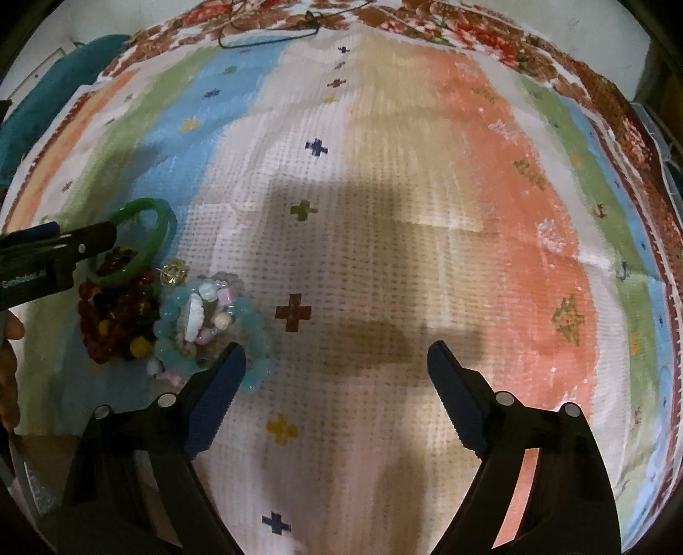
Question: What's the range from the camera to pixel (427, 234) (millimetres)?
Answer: Its depth is about 149 millimetres.

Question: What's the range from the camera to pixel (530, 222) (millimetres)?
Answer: Its depth is about 160 millimetres.

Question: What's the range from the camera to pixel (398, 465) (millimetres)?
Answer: Its depth is about 104 millimetres.

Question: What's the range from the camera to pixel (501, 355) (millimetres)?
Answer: Its depth is about 125 millimetres.

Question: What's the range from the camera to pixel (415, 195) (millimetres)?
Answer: Its depth is about 159 millimetres.

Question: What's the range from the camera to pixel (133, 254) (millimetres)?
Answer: Its depth is about 133 millimetres.

